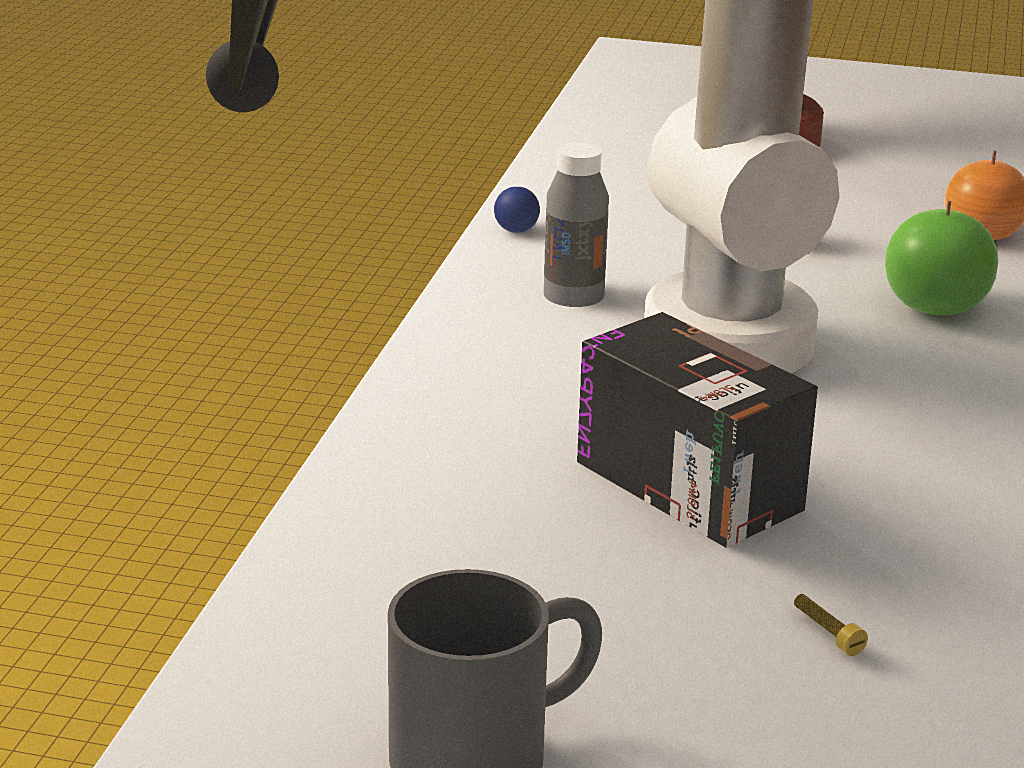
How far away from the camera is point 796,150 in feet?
3.974

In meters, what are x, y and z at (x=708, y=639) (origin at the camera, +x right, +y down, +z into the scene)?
(0.101, 0.131, 1.014)

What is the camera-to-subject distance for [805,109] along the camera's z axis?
5.378ft

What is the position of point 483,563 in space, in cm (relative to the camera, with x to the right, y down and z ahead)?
(-1.5, 9.8, 107.3)

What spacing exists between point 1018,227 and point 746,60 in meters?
0.373

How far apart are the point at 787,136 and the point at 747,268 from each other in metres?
0.091

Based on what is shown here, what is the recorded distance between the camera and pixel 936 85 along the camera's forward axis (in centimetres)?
181.1

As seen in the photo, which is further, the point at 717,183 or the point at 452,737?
the point at 717,183

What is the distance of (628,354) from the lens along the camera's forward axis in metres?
1.121

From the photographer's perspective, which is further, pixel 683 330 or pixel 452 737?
pixel 683 330

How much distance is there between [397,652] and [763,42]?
0.494 m

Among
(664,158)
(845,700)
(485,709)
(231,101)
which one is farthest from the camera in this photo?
(664,158)

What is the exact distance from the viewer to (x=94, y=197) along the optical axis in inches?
132.30

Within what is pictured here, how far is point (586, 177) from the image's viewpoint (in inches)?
52.45

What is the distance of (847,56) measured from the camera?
13.599 ft

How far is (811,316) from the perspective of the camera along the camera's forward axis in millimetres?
1283

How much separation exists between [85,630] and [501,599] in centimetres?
139.8
